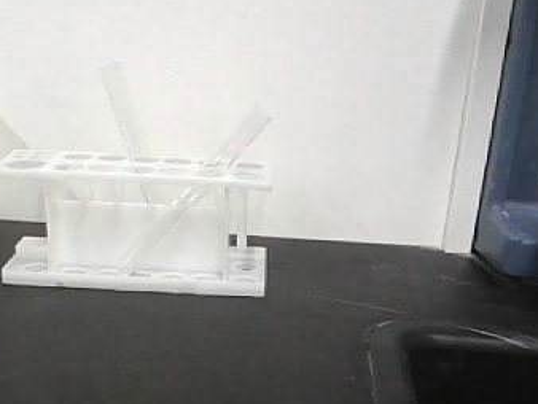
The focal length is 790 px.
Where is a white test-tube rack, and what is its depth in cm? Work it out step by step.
Pixel: (104, 245)
Opposite edges: (125, 290), (132, 158)
Span in the image = sqrt((132 - 125)^2 + (290 - 158)^2) = 132 px
Physical span: about 10.7 cm
Depth = focal length * physical span / span in the image = 790 * 10.7 / 132 = 64.0 cm
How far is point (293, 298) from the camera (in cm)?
64.1
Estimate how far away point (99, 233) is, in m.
0.652
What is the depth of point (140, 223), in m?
0.648
